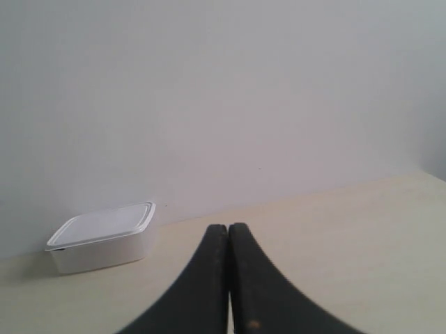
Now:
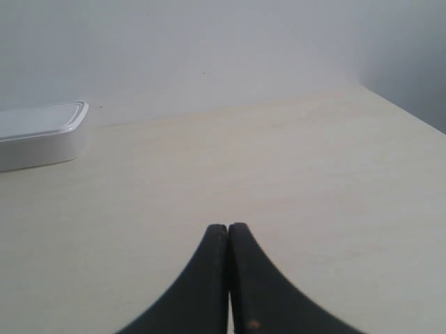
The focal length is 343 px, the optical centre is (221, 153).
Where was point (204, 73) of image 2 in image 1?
[259, 169]
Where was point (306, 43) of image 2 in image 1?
[356, 135]
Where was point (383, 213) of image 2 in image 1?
out of view
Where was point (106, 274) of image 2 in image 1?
out of view
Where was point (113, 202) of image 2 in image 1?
hidden
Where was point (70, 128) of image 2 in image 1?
[140, 229]
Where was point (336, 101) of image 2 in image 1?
[396, 189]
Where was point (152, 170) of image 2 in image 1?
hidden
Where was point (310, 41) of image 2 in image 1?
[359, 133]
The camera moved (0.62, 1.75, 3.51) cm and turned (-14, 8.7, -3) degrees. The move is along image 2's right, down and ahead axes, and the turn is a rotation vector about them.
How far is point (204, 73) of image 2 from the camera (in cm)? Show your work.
Match in image 1: (259, 169)
Lens distortion: small
With the camera's turn undone = (259, 169) rotated by (14, -8.7, 3) degrees = (208, 85)
Parallax in y = 85 − 73 = 12 px
Pixels from centre = 85 − 153 = -68 px
Depth = (focal length × move down − pixels from centre × move ahead) ÷ parallax = (343 × 1.75 − (-68) × 3.51) ÷ 12 = (600.25 − (-238.68)) ÷ 12 = 838.93 ÷ 12 = 69.9 cm
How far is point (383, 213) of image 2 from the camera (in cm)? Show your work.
Match in image 1: out of view, so can't triangulate
Depth by eye ≈ 41.0 cm
